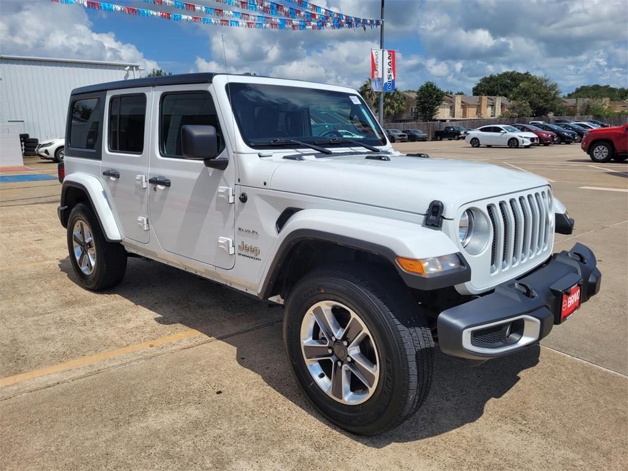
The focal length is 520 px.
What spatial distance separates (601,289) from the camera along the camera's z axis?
5.20 m

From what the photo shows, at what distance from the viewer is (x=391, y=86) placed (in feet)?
58.4

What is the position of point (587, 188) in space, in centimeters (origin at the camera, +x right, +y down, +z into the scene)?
(643, -110, 1234)

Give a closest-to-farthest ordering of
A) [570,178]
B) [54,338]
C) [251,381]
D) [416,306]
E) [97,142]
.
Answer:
[416,306], [251,381], [54,338], [97,142], [570,178]

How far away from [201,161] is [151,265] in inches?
113

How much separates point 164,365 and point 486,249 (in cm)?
230

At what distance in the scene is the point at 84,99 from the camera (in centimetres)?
512

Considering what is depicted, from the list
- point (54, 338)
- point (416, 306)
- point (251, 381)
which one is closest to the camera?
point (416, 306)

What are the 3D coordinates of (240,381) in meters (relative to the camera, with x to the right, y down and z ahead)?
(-0.48, 0.95, 3.41)

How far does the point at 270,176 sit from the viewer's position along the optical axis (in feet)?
10.4

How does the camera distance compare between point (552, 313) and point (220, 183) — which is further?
point (220, 183)

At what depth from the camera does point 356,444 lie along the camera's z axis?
2.77 meters

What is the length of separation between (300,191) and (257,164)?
0.44 m

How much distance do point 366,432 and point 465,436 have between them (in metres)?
0.56

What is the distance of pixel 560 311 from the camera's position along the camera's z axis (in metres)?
2.77

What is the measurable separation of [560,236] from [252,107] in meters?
5.40

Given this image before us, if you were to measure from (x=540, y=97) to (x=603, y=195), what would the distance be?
64.0 meters

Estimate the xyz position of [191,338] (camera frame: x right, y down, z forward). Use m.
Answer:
(-0.95, 0.81, 4.08)

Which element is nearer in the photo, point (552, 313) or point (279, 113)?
point (552, 313)

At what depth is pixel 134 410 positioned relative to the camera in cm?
307

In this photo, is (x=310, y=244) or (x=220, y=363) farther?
(x=220, y=363)

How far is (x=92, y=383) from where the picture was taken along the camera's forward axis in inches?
134

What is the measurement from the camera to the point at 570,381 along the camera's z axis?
3.44 m
